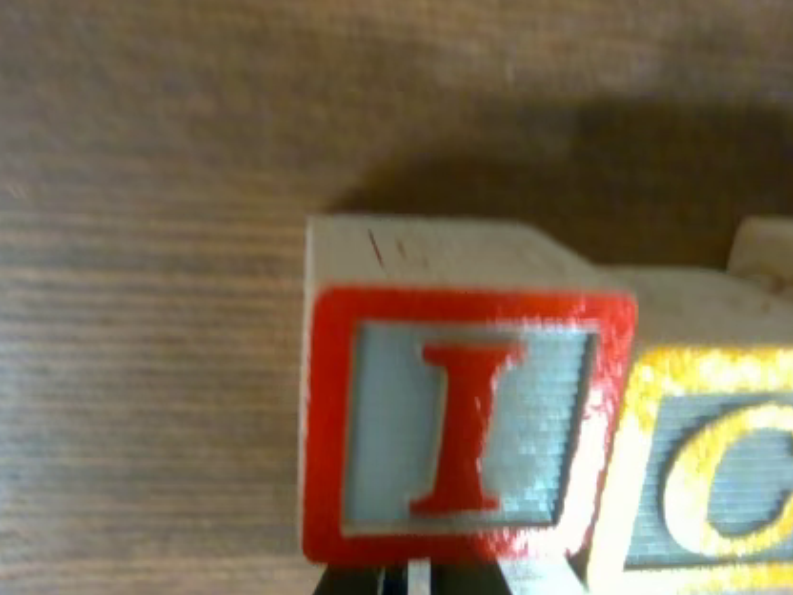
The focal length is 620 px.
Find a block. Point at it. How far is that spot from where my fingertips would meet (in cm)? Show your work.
Where the fingertips would meet: at (388, 533), depth ~ 9.5 cm
Block: at (467, 344), depth ~ 5.5 cm
Ahead = object depth - fingertip depth = 5.5 - 9.5 = -4.0 cm
Right of the fingertips ~ 0.7 cm
Down from the fingertips ~ -3.1 cm
Distance = sqrt(ahead**2 + right**2 + down**2) = sqrt((-4.0)**2 + 0.7**2 + (-3.1)**2) = 5.1 cm
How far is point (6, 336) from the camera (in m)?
0.080
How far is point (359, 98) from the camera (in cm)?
7.6
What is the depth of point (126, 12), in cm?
7.0
